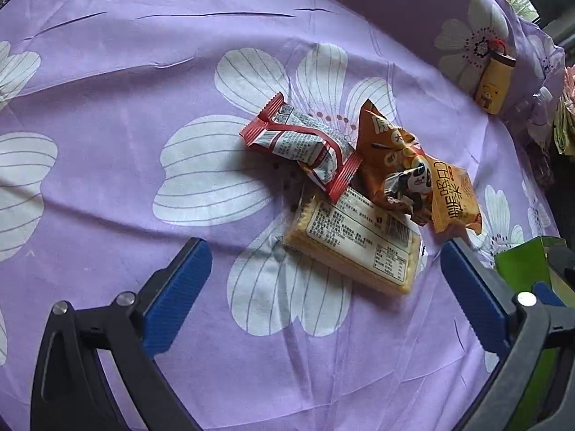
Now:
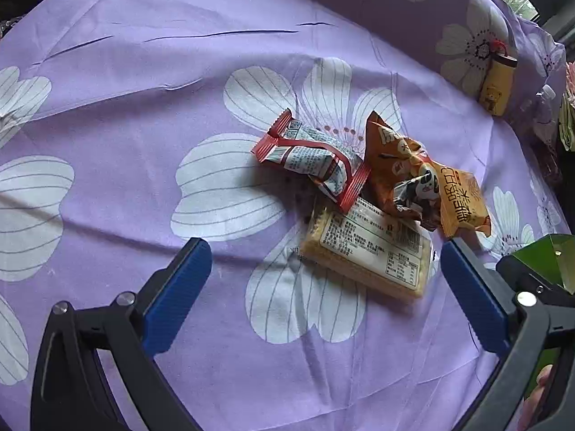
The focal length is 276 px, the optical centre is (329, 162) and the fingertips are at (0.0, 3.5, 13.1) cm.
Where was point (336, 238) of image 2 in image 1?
[323, 228]
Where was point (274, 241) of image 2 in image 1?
[259, 228]
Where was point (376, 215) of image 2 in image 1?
[365, 206]
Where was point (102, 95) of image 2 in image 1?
[91, 72]
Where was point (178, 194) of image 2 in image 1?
[162, 175]
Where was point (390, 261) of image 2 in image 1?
[378, 255]
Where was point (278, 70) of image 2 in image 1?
[273, 53]
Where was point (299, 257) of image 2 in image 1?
[284, 246]
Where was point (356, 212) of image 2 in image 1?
[345, 202]
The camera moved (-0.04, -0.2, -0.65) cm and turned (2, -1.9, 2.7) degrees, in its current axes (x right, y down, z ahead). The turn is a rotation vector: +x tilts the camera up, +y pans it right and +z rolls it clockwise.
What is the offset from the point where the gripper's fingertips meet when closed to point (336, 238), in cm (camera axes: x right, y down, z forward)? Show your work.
Same point in image 1: (323, 228)
Lens distortion: small
Corrected for the turn = (323, 228) rotated by (-2, 1.9, -2.7) degrees = (336, 238)
Parallax in x = 336 - 336 = 0 px, too small to triangulate
Depth by eye: about 17.3 cm
Right of the camera = (x - centre x) * depth / focal length = (336 - 329) * 17.3 / 276 = 0.4 cm
Down from the camera = (y - centre y) * depth / focal length = (238 - 162) * 17.3 / 276 = 4.8 cm
From the fingertips = (right, down, depth) - fingertips = (0.4, 4.8, 17.3) - (0.0, 3.5, 13.1) = (0.4, 1.3, 4.2) cm
Is that point where the fingertips would close? no
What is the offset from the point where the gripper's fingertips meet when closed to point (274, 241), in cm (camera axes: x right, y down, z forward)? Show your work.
Same point in image 1: (259, 228)
Lens distortion: small
Corrected for the turn = (259, 228) rotated by (-2, 1.9, -2.7) degrees = (271, 241)
Parallax in x = 271 - 274 = -3 px, too small to triangulate
Depth by eye: about 16.6 cm
Right of the camera: about -3.4 cm
Down from the camera: about 5.0 cm
From the fingertips = (right, down, depth) - fingertips = (-3.4, 5.0, 16.6) - (0.0, 3.5, 13.1) = (-3.4, 1.5, 3.5) cm
Is that point where the fingertips would close? no
